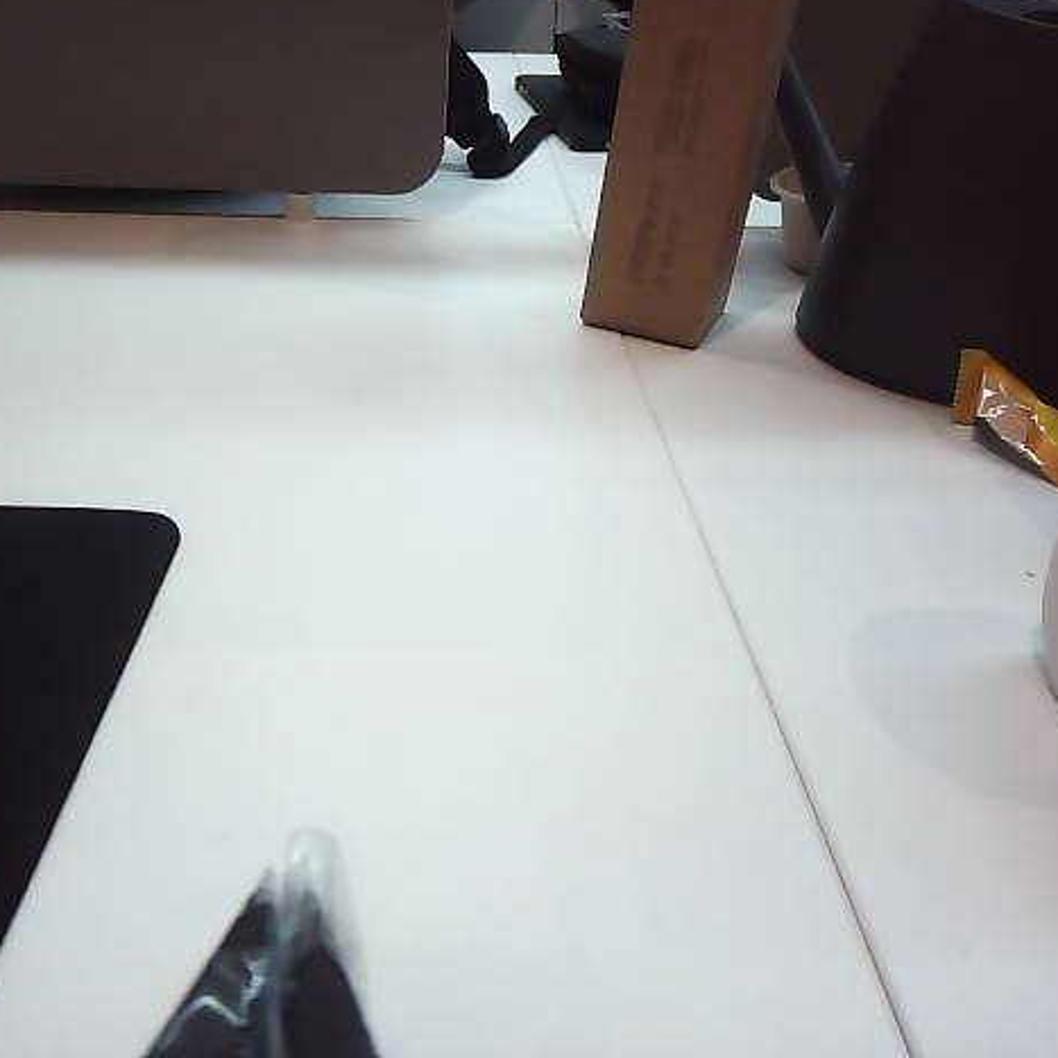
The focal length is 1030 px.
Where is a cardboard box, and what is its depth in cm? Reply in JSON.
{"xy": [712, 28], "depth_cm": 48.4}
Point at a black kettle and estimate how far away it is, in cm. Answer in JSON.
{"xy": [959, 236], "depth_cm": 47.8}
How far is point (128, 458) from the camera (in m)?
0.448
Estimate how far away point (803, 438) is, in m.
0.476
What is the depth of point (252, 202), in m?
0.782
